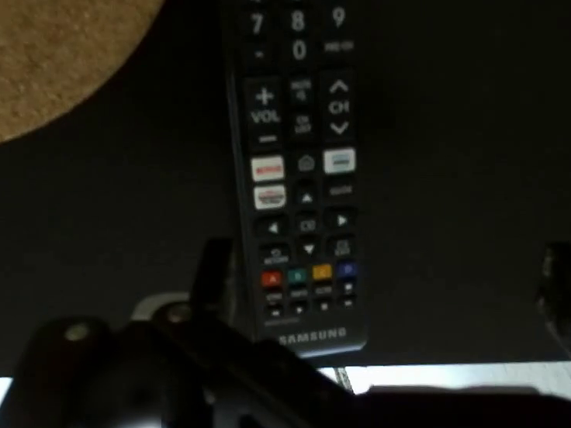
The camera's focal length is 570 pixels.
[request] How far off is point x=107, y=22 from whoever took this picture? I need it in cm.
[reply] 16.9
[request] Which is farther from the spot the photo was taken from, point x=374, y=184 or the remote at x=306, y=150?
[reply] point x=374, y=184
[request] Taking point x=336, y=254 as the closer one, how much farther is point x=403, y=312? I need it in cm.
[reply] 4.0
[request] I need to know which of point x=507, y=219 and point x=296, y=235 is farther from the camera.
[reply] point x=507, y=219
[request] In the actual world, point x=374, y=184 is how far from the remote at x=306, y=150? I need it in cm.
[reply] 4.2
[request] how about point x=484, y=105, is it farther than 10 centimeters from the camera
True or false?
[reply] True.
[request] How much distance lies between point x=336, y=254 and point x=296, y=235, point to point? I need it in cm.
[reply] 1.7
